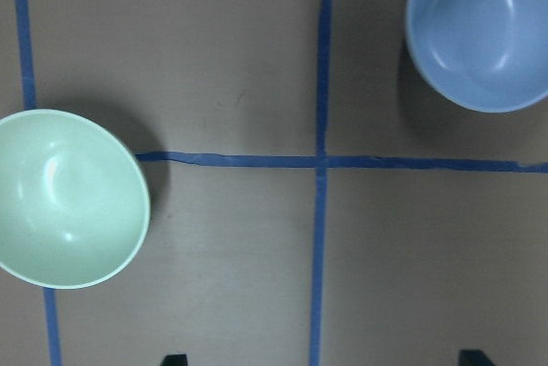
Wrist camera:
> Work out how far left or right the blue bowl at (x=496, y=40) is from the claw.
Right by 0.157 m.
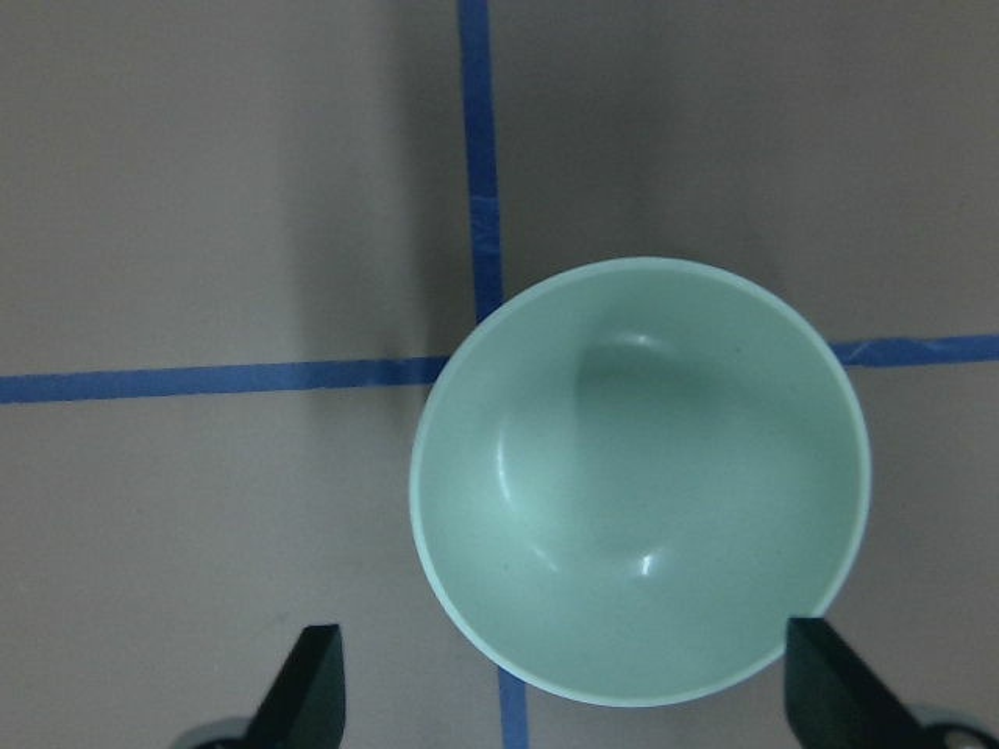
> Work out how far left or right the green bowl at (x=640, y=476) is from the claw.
Right by 0.035 m.
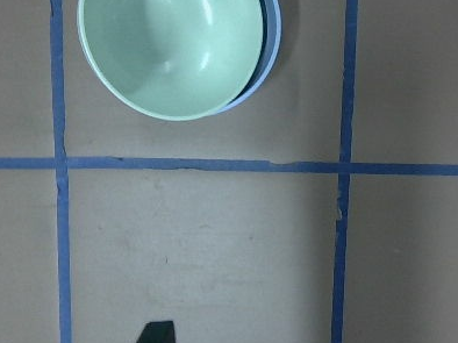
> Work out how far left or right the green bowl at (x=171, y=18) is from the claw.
Left by 0.114 m.
